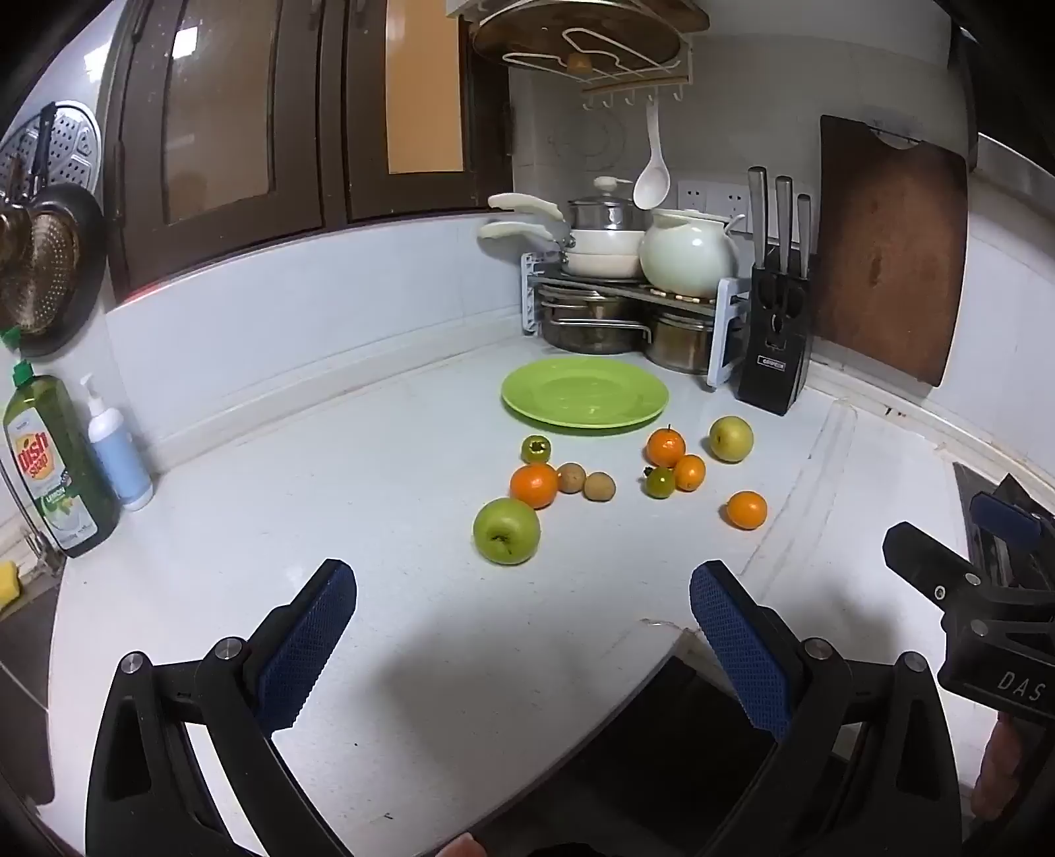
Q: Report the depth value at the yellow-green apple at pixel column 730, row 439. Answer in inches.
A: 14.9 inches
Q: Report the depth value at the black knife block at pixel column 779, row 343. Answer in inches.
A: 18.1 inches
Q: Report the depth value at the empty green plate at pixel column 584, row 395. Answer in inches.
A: 21.3 inches
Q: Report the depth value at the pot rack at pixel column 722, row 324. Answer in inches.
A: 19.0 inches
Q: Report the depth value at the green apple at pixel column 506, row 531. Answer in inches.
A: 11.0 inches
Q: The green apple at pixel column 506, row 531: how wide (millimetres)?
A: 48 millimetres
